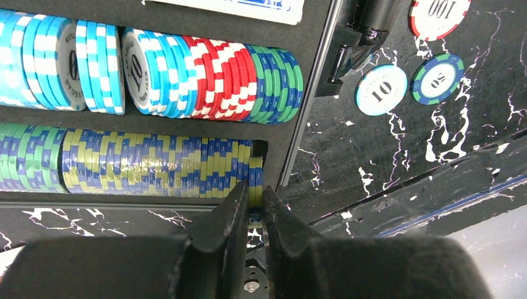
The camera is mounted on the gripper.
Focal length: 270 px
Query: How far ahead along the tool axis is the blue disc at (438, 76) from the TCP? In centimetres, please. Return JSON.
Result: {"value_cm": 9.2}
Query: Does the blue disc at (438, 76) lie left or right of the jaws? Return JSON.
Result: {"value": "right"}
